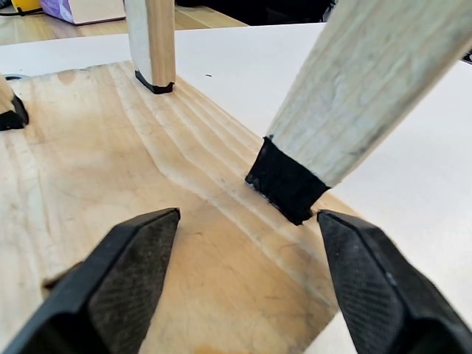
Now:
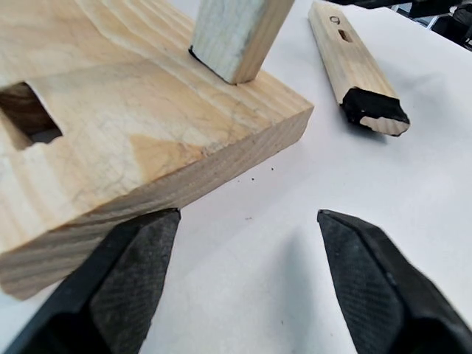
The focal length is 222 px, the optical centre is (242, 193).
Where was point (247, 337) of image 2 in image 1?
out of view
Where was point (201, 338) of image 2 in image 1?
out of view
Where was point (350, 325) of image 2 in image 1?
on the gripper
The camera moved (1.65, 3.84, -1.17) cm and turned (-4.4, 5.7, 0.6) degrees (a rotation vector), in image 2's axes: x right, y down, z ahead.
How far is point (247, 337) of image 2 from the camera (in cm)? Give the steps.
Match in image 1: out of view, so can't triangulate
Estimated depth ≈ 9.0 cm
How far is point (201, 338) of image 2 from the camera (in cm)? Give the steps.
Match in image 1: out of view, so can't triangulate
Estimated depth ≈ 8.7 cm
